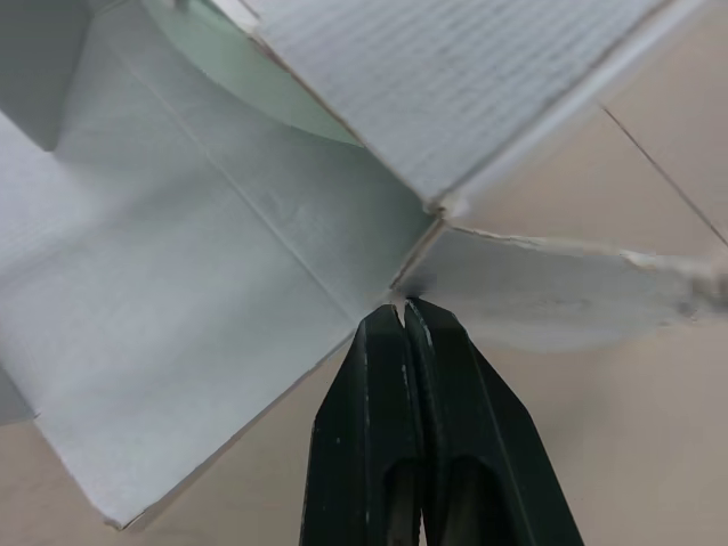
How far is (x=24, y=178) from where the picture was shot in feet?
0.47

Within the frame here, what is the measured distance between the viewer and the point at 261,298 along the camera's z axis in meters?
0.14

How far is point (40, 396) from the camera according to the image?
12.6cm

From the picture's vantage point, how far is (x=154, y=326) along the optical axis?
0.14 meters

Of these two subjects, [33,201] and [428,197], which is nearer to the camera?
[428,197]

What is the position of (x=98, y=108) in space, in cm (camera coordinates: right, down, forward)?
(-9.2, -5.7, 15.5)

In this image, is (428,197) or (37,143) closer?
(428,197)

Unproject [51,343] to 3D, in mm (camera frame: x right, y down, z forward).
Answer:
(-92, 21, 131)

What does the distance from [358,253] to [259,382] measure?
0.172ft

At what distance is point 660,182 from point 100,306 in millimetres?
215

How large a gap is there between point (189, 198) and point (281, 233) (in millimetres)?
32

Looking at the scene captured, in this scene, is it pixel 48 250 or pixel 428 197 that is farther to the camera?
pixel 48 250

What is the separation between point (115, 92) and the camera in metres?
0.16

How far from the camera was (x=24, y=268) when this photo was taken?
13.6cm

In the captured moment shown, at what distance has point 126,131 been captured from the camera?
153mm

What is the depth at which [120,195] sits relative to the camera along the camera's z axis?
147mm

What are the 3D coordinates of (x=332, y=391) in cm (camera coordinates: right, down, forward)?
(-0.5, 1.8, 6.8)

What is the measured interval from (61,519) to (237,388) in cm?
5.5

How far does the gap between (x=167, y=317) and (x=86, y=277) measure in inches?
1.11

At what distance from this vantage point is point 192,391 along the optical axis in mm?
132
